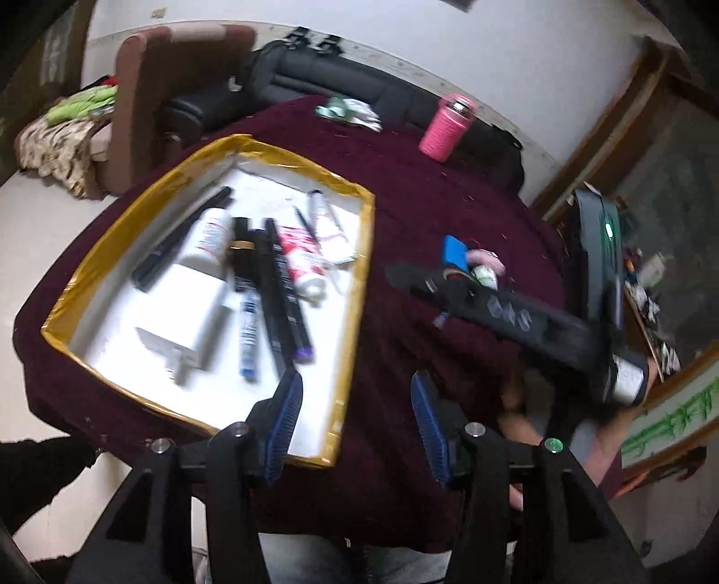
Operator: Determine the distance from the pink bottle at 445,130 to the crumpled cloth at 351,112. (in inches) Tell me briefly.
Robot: Best guess: 9.0 in.
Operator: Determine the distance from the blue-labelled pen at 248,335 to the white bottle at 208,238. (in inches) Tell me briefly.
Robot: Best guess: 3.0 in.
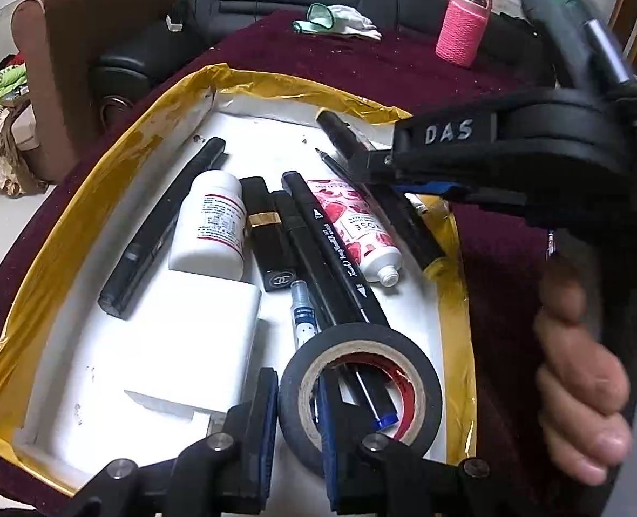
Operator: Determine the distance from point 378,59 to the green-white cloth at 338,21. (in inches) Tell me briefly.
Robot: Best guess: 4.8 in.
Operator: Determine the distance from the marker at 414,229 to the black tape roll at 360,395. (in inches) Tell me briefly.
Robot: Best guess: 3.2 in.
